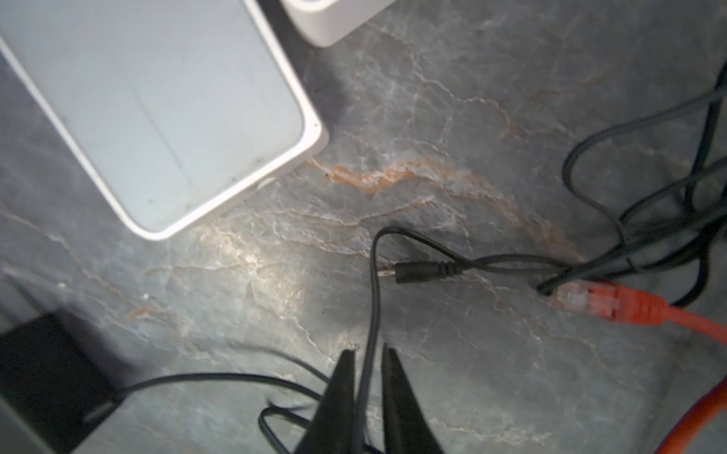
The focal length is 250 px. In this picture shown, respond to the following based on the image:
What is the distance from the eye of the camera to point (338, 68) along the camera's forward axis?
0.096 metres

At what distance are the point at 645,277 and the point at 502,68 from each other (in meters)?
0.108

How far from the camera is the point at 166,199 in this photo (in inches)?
3.21

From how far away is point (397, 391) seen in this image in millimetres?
69

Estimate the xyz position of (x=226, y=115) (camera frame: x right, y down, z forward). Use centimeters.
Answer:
(-4.3, -2.9, 7.8)

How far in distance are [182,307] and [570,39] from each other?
0.186 meters

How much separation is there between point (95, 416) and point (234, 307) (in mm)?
62

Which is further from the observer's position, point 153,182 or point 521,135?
point 521,135

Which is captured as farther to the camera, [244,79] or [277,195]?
[277,195]

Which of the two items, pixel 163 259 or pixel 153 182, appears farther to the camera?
pixel 163 259

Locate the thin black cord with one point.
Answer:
(373, 298)

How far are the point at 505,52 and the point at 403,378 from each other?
0.372 ft

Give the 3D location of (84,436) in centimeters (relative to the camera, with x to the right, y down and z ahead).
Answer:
(-11.0, 8.0, 9.9)

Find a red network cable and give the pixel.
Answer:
(637, 306)

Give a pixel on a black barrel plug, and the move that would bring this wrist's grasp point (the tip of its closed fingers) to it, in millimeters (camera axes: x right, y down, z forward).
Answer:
[416, 271], offset (21, -30, 10)

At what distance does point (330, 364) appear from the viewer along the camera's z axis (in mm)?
116

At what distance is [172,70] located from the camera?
75mm

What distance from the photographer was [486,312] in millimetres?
114

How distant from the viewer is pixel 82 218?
0.102 meters

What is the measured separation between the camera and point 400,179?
0.103 meters
